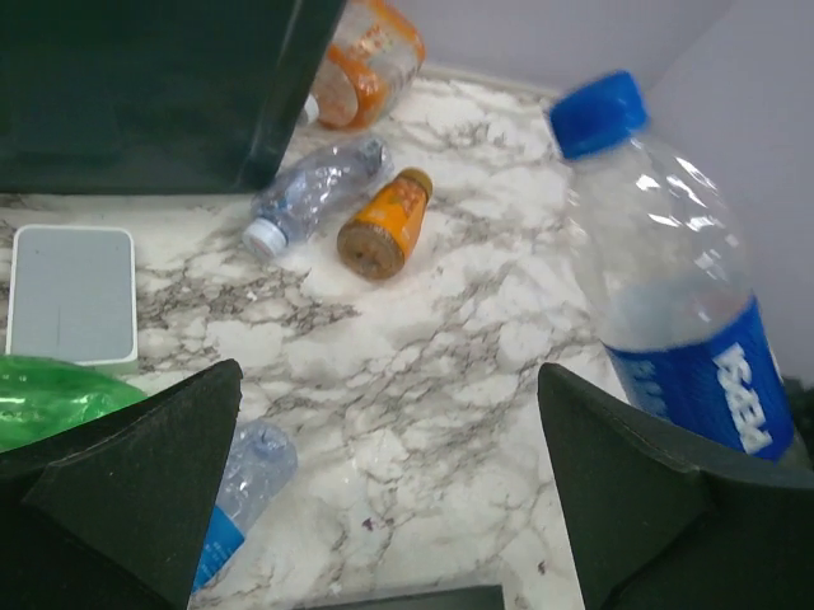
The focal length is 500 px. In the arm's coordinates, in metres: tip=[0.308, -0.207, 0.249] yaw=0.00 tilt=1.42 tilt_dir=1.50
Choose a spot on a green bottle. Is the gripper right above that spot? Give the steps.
Green bottle: at (48, 397)
Where the gripper would land: (272, 484)
Gap right in the picture ≈ -0.125 m
Gap up in the picture ≈ 0.035 m
Picture right, in the arm's axes = (cos(yaw), sin(yaw)) = (cos(0.00), sin(0.00)) = (1.000, 0.000)
Picture up, in the arm's axes = (-sin(yaw), cos(yaw)) = (0.000, 1.000)
Move = gap right × picture right + gap up × picture up = -0.125 × (1.000, 0.000) + 0.035 × (0.000, 1.000) = (-0.125, 0.035) m
Target = tip + move = (0.308, -0.207) + (-0.125, 0.035) = (0.183, -0.172) m
Distance to move = √((-0.125)² + 0.035²) = 0.130 m
Lined up (within 0.02 m)? 0.130 ≥ 0.02, so no
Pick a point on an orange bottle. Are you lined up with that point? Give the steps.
Orange bottle: at (377, 240)
Where the gripper would land: (272, 484)
Gap right in the picture ≈ 0.058 m
Gap up in the picture ≈ 0.200 m
Picture right, in the arm's axes = (cos(yaw), sin(yaw)) = (cos(0.00), sin(0.00)) = (1.000, 0.000)
Picture up, in the arm's axes = (-sin(yaw), cos(yaw)) = (0.000, 1.000)
Move = gap right × picture right + gap up × picture up = 0.058 × (1.000, 0.000) + 0.200 × (0.000, 1.000) = (0.058, 0.200) m
Target = tip + move = (0.308, -0.207) + (0.058, 0.200) = (0.366, -0.007) m
Distance to move = √(0.058² + 0.200²) = 0.208 m
Lined up (within 0.02 m)? 0.208 ≥ 0.02, so no
